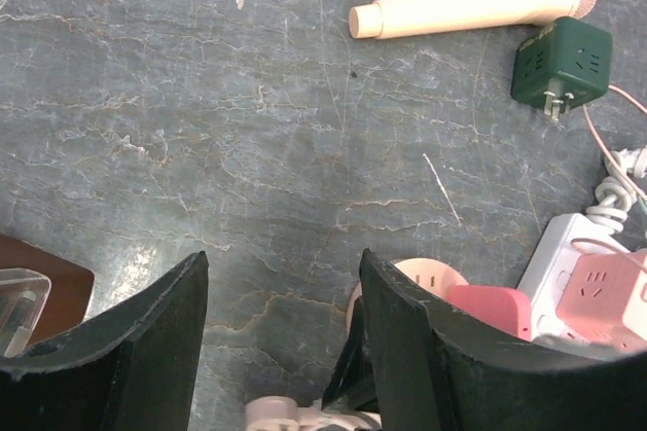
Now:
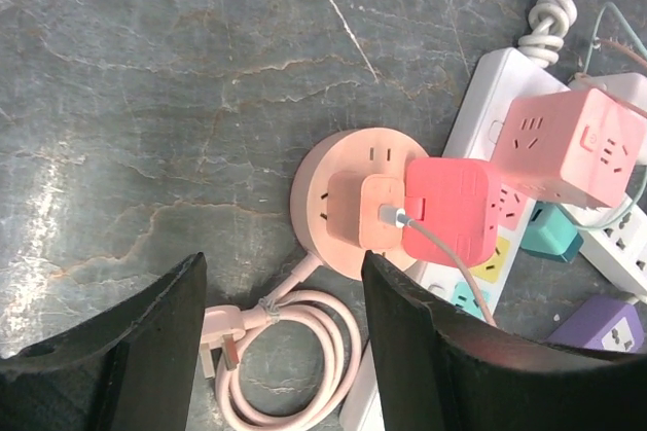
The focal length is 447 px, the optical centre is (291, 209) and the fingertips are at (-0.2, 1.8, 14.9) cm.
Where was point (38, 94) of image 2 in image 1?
[209, 196]
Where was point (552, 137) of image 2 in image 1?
[615, 289]
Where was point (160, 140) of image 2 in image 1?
[286, 243]
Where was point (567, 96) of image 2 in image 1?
[628, 256]
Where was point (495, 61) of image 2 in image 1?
[563, 222]
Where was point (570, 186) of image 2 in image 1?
[634, 336]
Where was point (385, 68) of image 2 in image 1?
[467, 216]
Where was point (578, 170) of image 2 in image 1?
[640, 321]
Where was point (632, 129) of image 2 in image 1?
out of view
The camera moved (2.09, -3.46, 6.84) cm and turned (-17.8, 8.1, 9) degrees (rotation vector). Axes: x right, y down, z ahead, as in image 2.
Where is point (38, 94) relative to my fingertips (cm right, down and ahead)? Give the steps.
Match in image 1: (209, 196)
Lens distortion: small
Corrected for the turn = (209, 196) rotated by (17.8, -8.1, -9) degrees = (122, 68)
Parallax in x = 122 - 38 = 84 px
Pixels from centre = 122 - 291 = -169 px
Depth = (focal length * move right - pixels from centre * move ahead) / parallax = (447 * 2.09 - (-169) * 6.84) / 84 = (934.23 - (-1155.96)) / 84 = 2090.19 / 84 = 24.9 cm
Right of the camera = (x - centre x) * depth / focal length = (38 - 291) * 24.9 / 447 = -14.1 cm
Down from the camera = (y - centre y) * depth / focal length = (94 - 209) * 24.9 / 447 = -6.4 cm
Offset = (right, down, depth) - fingertips = (-14.1, -6.4, 24.9) - (-0.2, 1.8, 14.9) = (-13.9, -8.2, 10.0) cm
Between the fingers? no
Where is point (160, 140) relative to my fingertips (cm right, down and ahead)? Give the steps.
Match in image 1: (286, 243)
Lens distortion: small
Corrected for the turn = (286, 243) rotated by (17.8, -8.1, -9) degrees = (215, 108)
Parallax in x = 215 - 160 = 55 px
Pixels from centre = 215 - 291 = -76 px
Depth = (focal length * move right - pixels from centre * move ahead) / parallax = (447 * 2.09 - (-76) * 6.84) / 55 = (934.23 - (-519.84)) / 55 = 1454.07 / 55 = 26.4 cm
Right of the camera = (x - centre x) * depth / focal length = (160 - 291) * 26.4 / 447 = -7.7 cm
Down from the camera = (y - centre y) * depth / focal length = (140 - 209) * 26.4 / 447 = -4.1 cm
Offset = (right, down, depth) - fingertips = (-7.7, -4.1, 26.4) - (-0.2, 1.8, 14.9) = (-7.5, -5.9, 11.5) cm
Between the fingers? no
